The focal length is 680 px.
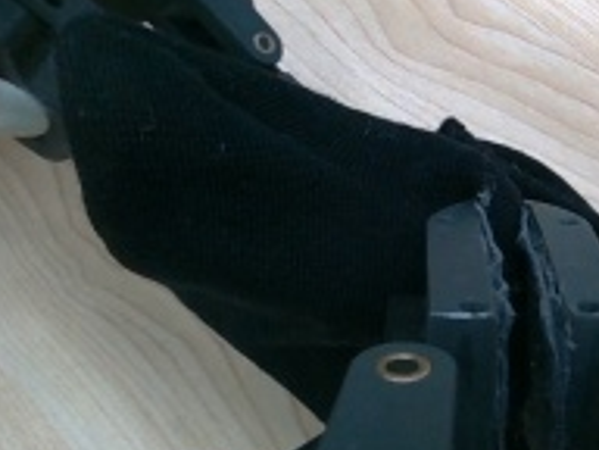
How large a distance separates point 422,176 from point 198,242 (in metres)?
0.035

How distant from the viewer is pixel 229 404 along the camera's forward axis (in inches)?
6.45

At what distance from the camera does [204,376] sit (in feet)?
0.552

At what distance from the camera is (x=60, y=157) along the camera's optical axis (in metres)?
0.142

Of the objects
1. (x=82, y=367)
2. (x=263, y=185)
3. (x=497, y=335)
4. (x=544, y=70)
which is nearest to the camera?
(x=497, y=335)

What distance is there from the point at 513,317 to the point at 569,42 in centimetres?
15.2

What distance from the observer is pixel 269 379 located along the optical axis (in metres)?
0.165

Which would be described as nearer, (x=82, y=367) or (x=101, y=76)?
(x=101, y=76)

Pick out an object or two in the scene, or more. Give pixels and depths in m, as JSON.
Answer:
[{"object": "cloth", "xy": [251, 201], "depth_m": 0.103}]

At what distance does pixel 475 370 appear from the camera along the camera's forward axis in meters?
0.072

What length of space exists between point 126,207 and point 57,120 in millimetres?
37

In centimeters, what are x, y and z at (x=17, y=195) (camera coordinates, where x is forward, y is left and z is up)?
(20.3, 7.4, 0.8)

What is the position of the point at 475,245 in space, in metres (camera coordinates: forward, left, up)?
(0.085, -0.023, -0.003)

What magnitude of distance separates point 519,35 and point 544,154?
1.86 inches

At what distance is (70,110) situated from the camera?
4.11 inches

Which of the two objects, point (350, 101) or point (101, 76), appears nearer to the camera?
point (101, 76)

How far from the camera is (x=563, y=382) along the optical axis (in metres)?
0.071

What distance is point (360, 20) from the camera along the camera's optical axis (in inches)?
8.67
